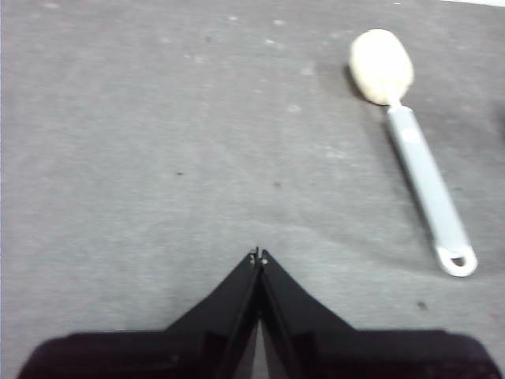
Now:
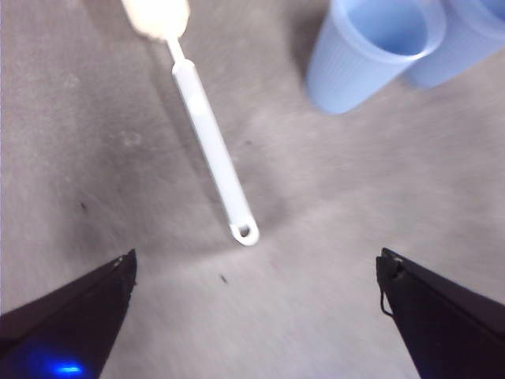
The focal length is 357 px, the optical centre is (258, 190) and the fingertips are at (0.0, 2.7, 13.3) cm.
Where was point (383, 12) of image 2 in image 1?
out of view
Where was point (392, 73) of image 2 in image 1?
out of view
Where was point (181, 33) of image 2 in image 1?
[401, 95]
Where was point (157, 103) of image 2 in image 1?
[364, 138]
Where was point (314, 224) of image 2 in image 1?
out of view
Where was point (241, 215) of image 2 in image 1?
[454, 242]
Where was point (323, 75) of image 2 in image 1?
out of view
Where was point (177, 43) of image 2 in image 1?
[396, 97]
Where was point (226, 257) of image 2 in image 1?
[428, 280]
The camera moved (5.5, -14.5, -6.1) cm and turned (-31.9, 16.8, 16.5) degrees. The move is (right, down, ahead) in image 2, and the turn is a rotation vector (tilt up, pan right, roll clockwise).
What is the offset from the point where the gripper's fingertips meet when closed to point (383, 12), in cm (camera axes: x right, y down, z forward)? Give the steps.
Match in image 1: out of view, so can't triangulate
Depth by eye ≈ 29.3 cm
Right of the camera ≈ 10.1 cm
Down from the camera ≈ -14.5 cm
Offset = (right, down, depth) − fingertips = (10.1, -14.5, 29.3) − (0.0, 2.7, 13.3) = (10.1, -17.2, 16.0) cm
If I closed now, would that point be between the fingertips? no
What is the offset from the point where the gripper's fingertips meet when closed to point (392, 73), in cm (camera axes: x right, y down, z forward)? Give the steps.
Match in image 1: out of view, so can't triangulate
Depth by eye ≈ 26.5 cm
Right of the camera = (x − centre x) × depth ÷ focal length = (392 − 258) × 26.5 ÷ 357 = 9.9 cm
Down from the camera = (y − centre y) × depth ÷ focal length = (73 − 190) × 26.5 ÷ 357 = -8.7 cm
Offset = (right, down, depth) − fingertips = (9.9, -8.7, 26.5) − (0.0, 2.7, 13.3) = (9.9, -11.4, 13.2) cm
If I closed now, would that point be between the fingertips? no
